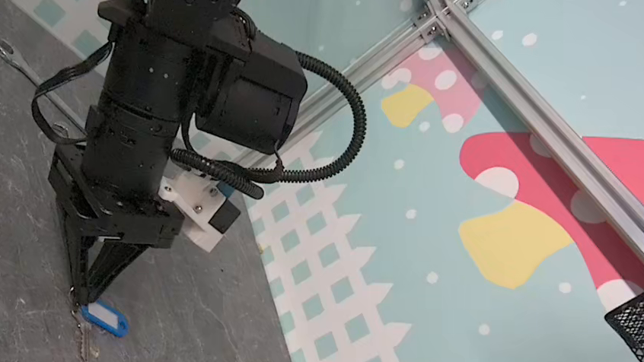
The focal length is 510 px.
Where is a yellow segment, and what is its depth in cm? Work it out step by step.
Position in the image: (517, 237)
Edge pixels: (491, 214), (536, 268)
Size in the image = √((536 - 491)² + (268 - 214)²) = 70 px
Actual size ≈ 8.2 cm
Depth = focal length × actual size / size in the image = 510 × 8.2 / 70 = 59.7 cm
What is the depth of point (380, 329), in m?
0.678
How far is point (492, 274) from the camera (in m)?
0.626
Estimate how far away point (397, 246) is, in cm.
71.3
